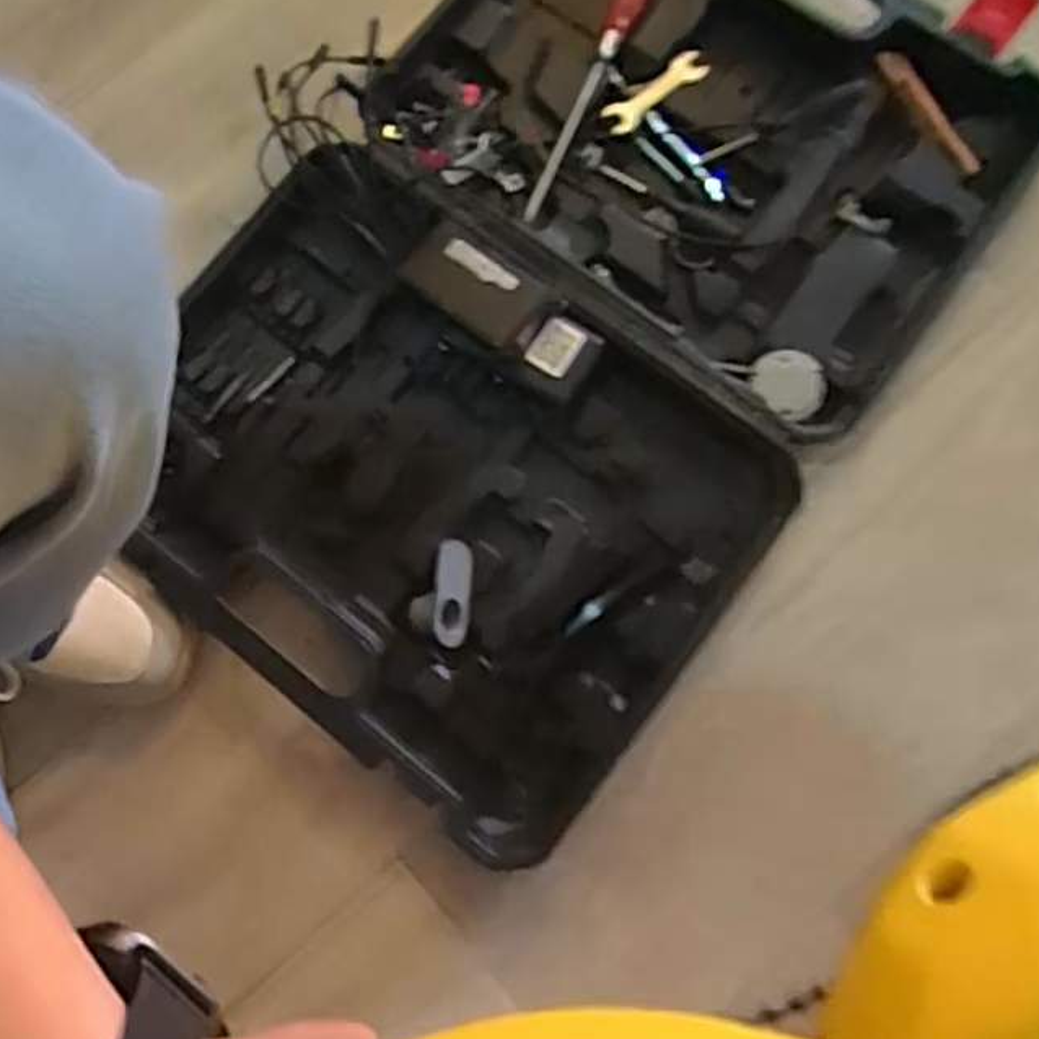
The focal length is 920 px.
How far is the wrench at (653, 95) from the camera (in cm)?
69.0
